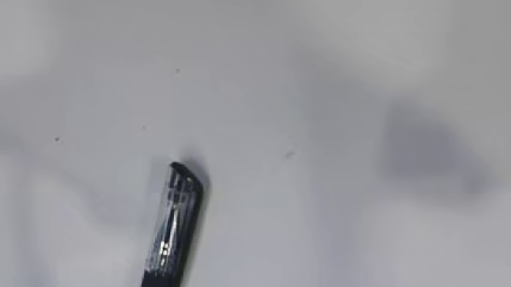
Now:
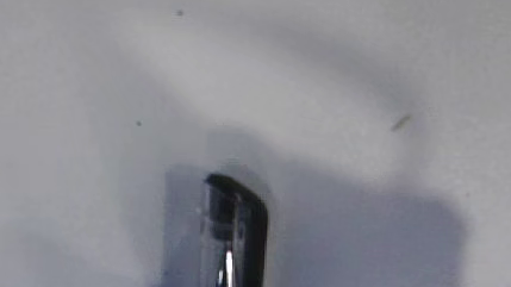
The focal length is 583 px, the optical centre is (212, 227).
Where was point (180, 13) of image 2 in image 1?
[179, 73]
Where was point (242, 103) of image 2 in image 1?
[203, 128]
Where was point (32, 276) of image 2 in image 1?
[67, 207]
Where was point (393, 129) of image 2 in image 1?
[285, 160]
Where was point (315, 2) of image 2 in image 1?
[251, 80]
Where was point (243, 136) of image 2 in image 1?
[200, 147]
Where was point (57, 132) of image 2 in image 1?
[100, 125]
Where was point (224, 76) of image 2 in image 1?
[196, 111]
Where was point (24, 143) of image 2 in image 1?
[81, 128]
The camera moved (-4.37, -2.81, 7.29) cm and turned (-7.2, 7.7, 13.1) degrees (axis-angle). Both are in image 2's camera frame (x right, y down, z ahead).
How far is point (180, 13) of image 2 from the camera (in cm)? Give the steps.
In image 1: (179, 73)
Lens distortion: small
Without the rotation = (179, 73) rotated by (7.2, -7.7, -13.1) degrees = (52, 9)
Shift in x = 52 - 180 = -128 px
Pixels from centre = 52 - 212 = -160 px
Depth = (focal length × move right - pixels from centre × move ahead) / shift = (583 × (-4.37) - (-160) × 7.29) / (-128) = (-2547.71 - (-1166.4)) / (-128) = -1381.31 / (-128) = 10.8 cm
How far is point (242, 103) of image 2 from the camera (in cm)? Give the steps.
In image 1: (203, 128)
Lens distortion: small
Without the rotation = (203, 128) rotated by (7.2, -7.7, -13.1) degrees = (91, 63)
Shift in x = 91 - 242 = -151 px
Pixels from centre = 91 - 212 = -121 px
Depth = (focal length × move right - pixels from centre × move ahead) / shift = (583 × (-4.37) - (-121) × 7.29) / (-151) = (-2547.71 - (-882.09)) / (-151) = -1665.62 / (-151) = 11.0 cm
